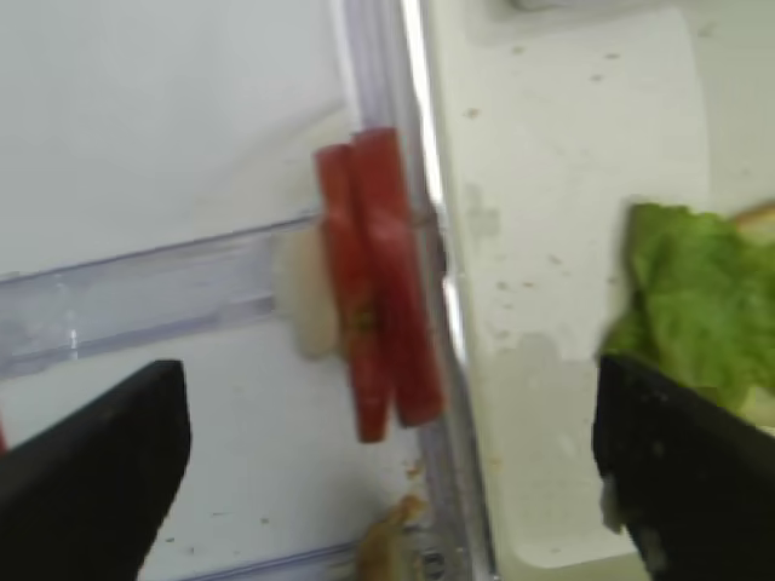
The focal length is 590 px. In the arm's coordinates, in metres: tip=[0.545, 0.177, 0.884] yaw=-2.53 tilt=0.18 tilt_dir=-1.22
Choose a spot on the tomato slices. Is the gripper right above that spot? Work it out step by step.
Tomato slices: pixel (377, 327)
Going straight down, the gripper lands at: (383, 332)
Gap right in the image ≈ -0.001 m
Gap up in the image ≈ 0.001 m
Image right, in the arm's axes = (cos(yaw), sin(yaw)) = (cos(-2.53), sin(-2.53)) = (-0.819, -0.574)
Image up, in the arm's axes = (-sin(yaw), cos(yaw)) = (0.574, -0.819)
Move = gap right × image right + gap up × image up = -0.001 × (-0.819, -0.574) + 0.001 × (0.574, -0.819) = (0.001, 0.000) m
New position = tip + move = (0.545, 0.177) + (0.001, 0.000) = (0.546, 0.177) m
Distance to move = √(0.001² + 0.000²) = 0.001 m
Lined up (within 0.02 m)? 0.001 < 0.02, so yes
